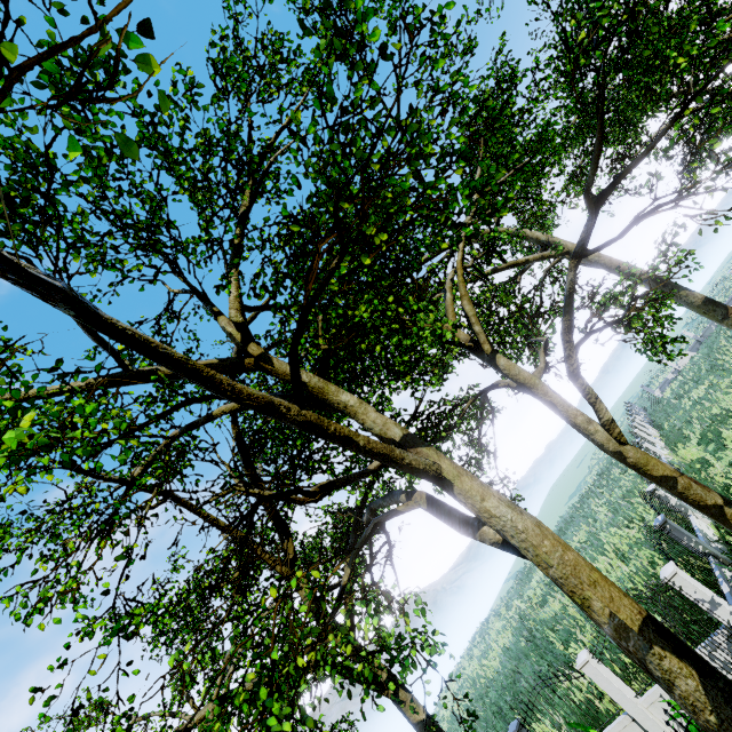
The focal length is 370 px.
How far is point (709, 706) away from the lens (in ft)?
12.4

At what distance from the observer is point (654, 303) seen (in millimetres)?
10406

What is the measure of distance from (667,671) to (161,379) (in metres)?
8.29

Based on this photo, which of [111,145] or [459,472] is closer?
[459,472]

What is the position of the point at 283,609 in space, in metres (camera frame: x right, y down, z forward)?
(-1.37, 4.01, 6.04)

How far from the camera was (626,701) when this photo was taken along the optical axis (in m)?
8.89

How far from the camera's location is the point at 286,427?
10414 mm

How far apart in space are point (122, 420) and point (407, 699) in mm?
10947

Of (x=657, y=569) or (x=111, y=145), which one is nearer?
(x=111, y=145)

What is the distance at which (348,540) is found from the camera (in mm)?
12273

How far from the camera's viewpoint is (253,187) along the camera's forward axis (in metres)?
9.02

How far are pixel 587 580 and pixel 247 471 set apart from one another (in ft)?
32.7

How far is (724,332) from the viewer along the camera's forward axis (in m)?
31.4

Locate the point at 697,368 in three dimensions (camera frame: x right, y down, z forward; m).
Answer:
(27.58, 0.24, 30.48)

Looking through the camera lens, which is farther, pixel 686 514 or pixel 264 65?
pixel 686 514

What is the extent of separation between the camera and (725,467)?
14852 mm

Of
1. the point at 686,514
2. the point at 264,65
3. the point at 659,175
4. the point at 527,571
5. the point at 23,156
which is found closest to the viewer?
the point at 23,156

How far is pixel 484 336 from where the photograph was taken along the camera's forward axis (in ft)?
33.1

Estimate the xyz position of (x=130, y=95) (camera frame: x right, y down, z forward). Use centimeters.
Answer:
(-130, -150, 203)

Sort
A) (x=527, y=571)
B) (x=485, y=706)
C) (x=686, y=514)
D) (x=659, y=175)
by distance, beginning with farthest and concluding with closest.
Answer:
(x=527, y=571), (x=485, y=706), (x=686, y=514), (x=659, y=175)

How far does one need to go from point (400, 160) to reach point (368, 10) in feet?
5.33

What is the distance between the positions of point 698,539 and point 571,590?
9677 millimetres

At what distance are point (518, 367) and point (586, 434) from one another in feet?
7.03
